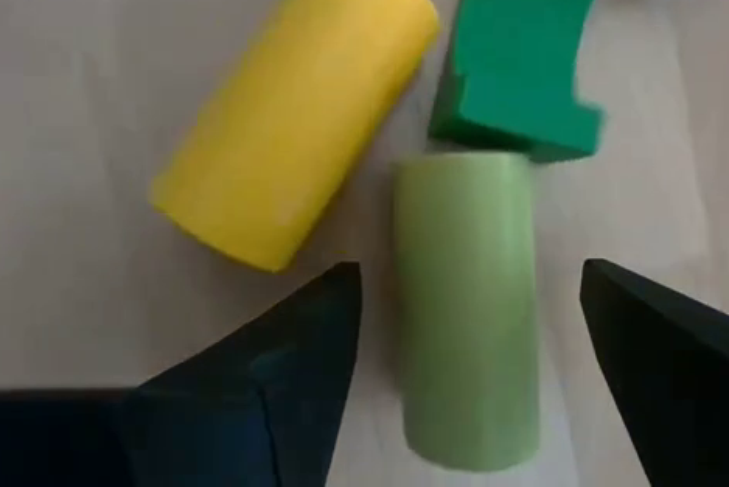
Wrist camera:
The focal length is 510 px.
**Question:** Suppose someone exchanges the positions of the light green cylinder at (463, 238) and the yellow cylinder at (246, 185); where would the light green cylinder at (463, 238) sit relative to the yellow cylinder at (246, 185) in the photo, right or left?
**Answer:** left

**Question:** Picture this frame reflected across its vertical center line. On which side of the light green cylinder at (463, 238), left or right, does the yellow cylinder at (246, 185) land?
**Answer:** right

